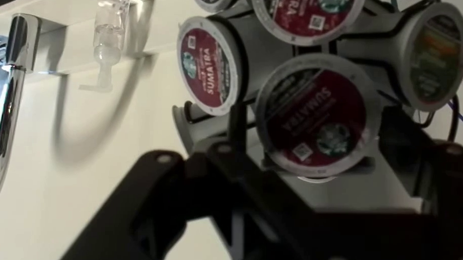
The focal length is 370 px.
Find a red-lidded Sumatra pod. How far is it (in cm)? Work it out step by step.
Position in the image: (316, 111)
Edges: (255, 115), (381, 115)
Size in pixels = 381 − 255 = 126 px
Real size ≈ 4.9 cm
Depth = focal length × real size / size in pixels = 370 × 4.9 / 126 = 14.4 cm
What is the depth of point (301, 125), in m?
0.15
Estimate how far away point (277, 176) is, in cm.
10.0
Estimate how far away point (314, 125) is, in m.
0.15
